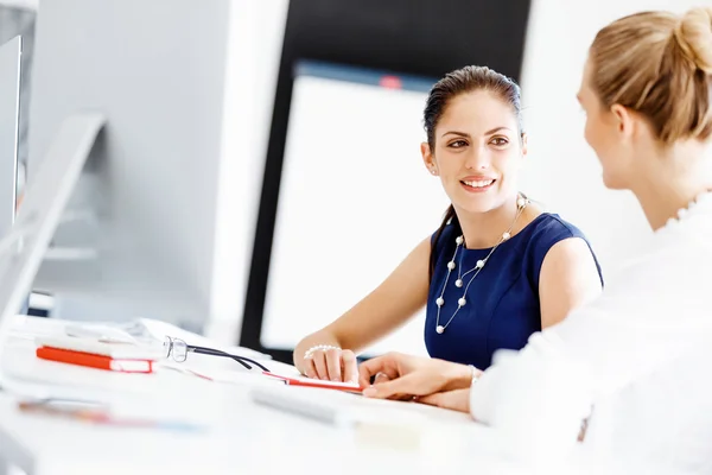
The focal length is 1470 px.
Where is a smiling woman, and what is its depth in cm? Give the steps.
Location: (470, 247)
Endpoints: (387, 375), (517, 86)
Apparent size = sqrt((517 - 387)**2 + (375 - 86)**2) = 317 px
Real size ~ 60.7 cm
Distance from the camera = focal length * real size / apparent size = 1470 * 60.7 / 317 = 281.5 cm
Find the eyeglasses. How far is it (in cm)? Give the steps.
Location: (186, 348)
Endpoints: (163, 346), (268, 369)
Apparent size = sqrt((268 - 163)**2 + (369 - 346)**2) = 107 px
Real size ~ 18.0 cm
Distance from the camera = focal length * real size / apparent size = 1470 * 18.0 / 107 = 247.3 cm
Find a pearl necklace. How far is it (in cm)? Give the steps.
Location: (476, 268)
Endpoints: (436, 330), (522, 197)
Apparent size = sqrt((522 - 436)**2 + (330 - 197)**2) = 158 px
Real size ~ 30.7 cm
Distance from the camera = focal length * real size / apparent size = 1470 * 30.7 / 158 = 285.6 cm
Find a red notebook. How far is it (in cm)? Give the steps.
Location: (95, 360)
Endpoints: (36, 352), (152, 368)
Apparent size = sqrt((152 - 36)**2 + (368 - 352)**2) = 117 px
Real size ~ 17.5 cm
Distance from the camera = focal length * real size / apparent size = 1470 * 17.5 / 117 = 219.9 cm
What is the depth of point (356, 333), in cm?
298.3
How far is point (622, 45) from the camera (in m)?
2.109
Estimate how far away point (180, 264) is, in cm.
210.0
